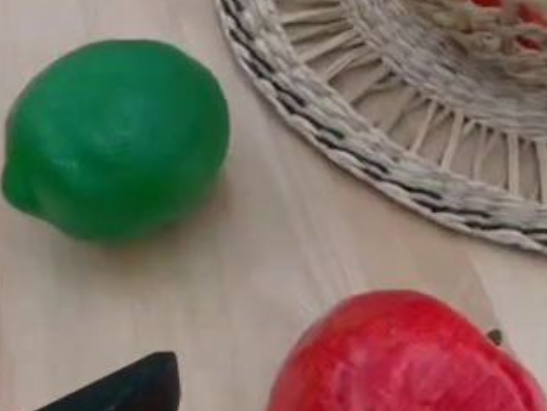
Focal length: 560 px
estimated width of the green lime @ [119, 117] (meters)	0.073
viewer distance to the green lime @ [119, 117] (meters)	0.186
